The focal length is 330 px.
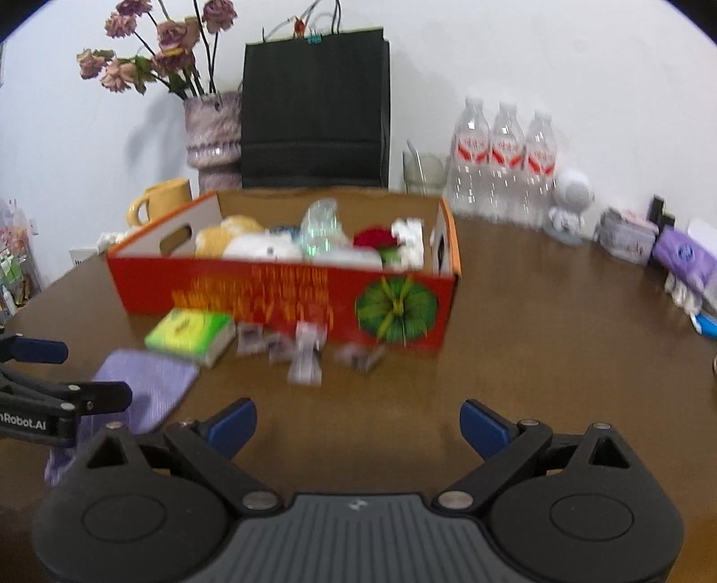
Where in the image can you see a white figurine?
(569, 206)

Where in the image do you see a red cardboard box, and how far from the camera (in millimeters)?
[269,292], 247 millimeters

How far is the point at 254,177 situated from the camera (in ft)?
1.77

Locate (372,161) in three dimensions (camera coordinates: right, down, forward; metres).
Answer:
(0.020, -0.255, 0.485)

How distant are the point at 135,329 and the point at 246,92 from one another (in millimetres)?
444

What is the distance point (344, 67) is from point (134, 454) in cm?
55.0

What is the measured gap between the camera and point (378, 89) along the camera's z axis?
0.41m

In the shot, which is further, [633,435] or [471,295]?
[471,295]

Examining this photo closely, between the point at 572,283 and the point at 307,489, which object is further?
the point at 572,283

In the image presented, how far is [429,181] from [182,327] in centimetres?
47.3

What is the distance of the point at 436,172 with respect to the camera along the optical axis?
0.55m

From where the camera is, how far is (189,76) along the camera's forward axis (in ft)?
1.42

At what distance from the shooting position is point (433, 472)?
0.18m

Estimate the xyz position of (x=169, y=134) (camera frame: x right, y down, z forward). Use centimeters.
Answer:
(-47.0, -46.6, 62.9)

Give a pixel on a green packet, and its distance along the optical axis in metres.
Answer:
(191, 334), 0.240 metres

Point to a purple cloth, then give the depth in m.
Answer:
(148, 386), 0.202 m

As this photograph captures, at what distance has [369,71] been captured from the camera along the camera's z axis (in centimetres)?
40.0

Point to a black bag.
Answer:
(314,112)

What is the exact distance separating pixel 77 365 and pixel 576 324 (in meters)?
0.50

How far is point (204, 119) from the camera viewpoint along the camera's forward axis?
48.2cm

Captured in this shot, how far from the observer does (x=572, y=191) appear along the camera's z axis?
1.522 feet

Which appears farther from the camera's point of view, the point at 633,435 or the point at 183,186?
the point at 183,186
